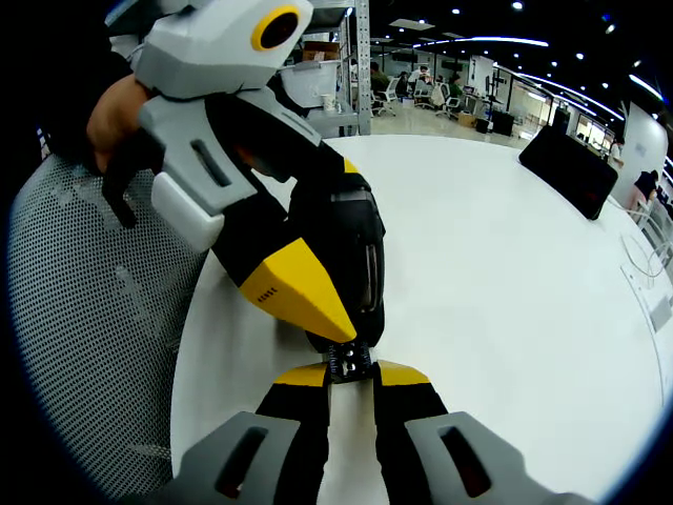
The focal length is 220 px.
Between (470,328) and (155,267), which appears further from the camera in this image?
(155,267)

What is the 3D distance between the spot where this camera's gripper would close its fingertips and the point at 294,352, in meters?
0.036

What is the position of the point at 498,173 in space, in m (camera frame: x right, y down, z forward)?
(0.271, -0.151, 0.305)

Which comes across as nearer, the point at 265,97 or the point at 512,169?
the point at 265,97

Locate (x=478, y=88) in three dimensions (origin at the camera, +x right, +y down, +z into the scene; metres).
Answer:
(2.734, -3.467, 2.938)

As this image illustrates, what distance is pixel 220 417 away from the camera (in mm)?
97

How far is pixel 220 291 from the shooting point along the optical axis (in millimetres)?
166

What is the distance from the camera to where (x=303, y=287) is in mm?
77

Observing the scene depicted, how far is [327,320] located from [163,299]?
177 millimetres

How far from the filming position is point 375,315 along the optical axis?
10.6 centimetres

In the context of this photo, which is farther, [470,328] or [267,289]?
[470,328]

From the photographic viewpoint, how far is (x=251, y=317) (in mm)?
149

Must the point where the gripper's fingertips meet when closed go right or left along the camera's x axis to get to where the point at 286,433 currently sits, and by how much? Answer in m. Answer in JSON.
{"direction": "left", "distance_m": 0.021}

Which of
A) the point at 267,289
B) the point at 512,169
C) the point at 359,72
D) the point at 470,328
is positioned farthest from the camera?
the point at 359,72

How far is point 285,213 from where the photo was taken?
85mm

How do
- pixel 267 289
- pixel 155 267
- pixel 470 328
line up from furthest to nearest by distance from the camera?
pixel 155 267, pixel 470 328, pixel 267 289

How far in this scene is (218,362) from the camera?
0.124m

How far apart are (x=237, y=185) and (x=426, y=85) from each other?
524.0cm

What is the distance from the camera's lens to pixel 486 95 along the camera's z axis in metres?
2.904

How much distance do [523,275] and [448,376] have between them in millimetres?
124

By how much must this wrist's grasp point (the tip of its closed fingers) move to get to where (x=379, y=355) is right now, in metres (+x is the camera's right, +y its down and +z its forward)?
(0.017, -0.003, 0.001)

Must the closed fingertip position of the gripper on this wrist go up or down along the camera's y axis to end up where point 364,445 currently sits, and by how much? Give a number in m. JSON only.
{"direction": "down", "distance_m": 0.039}

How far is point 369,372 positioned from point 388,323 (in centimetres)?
3.9

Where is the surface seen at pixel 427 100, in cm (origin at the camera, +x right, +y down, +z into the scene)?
(174.0, -334.3, 362.4)

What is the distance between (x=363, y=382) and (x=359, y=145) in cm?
38.4

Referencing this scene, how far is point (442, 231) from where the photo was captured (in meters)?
0.201

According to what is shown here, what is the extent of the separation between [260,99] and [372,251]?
118 mm
